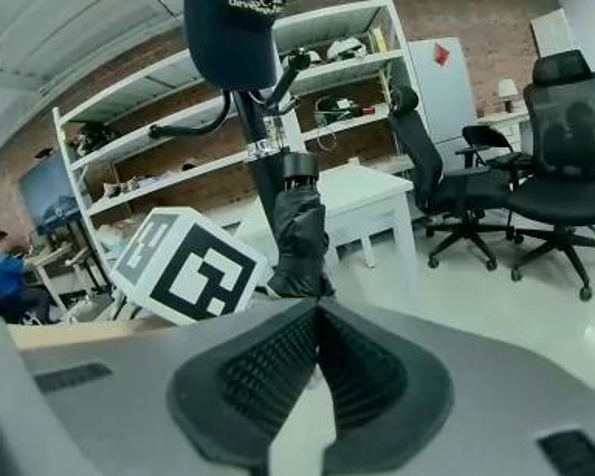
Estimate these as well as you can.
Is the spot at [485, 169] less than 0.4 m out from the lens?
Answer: no
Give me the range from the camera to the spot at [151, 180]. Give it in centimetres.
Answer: about 171.1 cm
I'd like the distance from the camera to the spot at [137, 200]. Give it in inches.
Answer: about 89.7 in
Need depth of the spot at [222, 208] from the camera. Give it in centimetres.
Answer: about 221.8 cm
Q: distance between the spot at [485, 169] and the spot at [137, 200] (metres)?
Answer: about 2.985 m
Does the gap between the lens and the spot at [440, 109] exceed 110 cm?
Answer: yes
